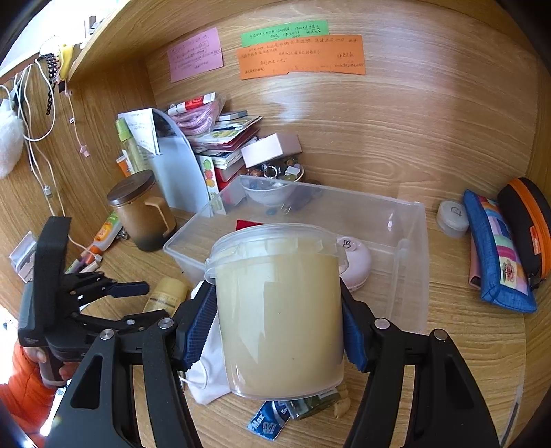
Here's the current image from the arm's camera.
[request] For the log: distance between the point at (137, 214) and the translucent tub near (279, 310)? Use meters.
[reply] about 0.274 meters
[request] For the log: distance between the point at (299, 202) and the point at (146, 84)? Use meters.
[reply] about 0.451 meters
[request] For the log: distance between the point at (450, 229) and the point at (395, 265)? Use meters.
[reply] about 0.126 meters
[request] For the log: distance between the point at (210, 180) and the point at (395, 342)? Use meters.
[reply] about 0.316 meters
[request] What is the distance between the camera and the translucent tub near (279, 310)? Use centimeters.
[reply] about 7.5 centimeters
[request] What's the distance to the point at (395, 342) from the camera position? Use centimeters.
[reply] about 6.0 centimeters
